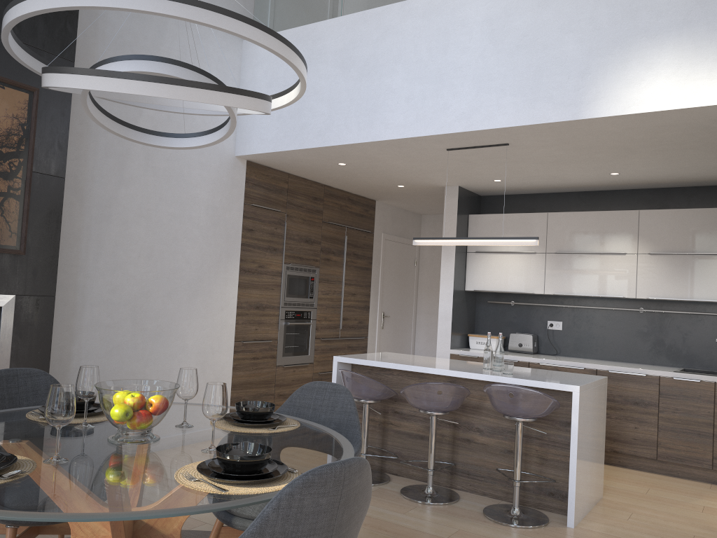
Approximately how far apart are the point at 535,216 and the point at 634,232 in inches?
36.3

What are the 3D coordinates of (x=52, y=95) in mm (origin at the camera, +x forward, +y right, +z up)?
(3781, -1861, 1055)

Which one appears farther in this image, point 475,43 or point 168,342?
point 168,342

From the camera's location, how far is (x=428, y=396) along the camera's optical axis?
407 cm

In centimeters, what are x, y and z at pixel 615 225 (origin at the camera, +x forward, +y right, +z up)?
(569, 236, 39)

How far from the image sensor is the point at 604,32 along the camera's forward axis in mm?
3841

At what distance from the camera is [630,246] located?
18.4ft

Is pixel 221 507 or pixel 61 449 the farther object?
pixel 61 449

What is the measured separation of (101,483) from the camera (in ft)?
5.37

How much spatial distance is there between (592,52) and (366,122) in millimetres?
1672

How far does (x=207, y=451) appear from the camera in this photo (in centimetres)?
200

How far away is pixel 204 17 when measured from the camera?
1754 millimetres

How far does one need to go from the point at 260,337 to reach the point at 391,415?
1.72 metres

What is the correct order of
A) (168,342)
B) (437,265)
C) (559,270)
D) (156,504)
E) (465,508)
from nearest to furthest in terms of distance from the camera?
(156,504)
(465,508)
(168,342)
(559,270)
(437,265)

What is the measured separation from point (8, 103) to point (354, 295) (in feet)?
14.2

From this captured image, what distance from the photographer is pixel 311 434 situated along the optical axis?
7.73ft

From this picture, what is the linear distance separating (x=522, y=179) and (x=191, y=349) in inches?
132

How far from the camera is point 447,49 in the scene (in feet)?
14.5

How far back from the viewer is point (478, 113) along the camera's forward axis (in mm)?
4265

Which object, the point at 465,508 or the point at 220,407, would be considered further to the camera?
the point at 465,508

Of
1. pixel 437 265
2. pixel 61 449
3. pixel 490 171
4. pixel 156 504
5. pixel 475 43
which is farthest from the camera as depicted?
pixel 437 265

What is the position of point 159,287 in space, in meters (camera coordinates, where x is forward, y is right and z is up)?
(4.87, -1.56, -0.15)

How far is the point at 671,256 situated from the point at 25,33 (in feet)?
17.0
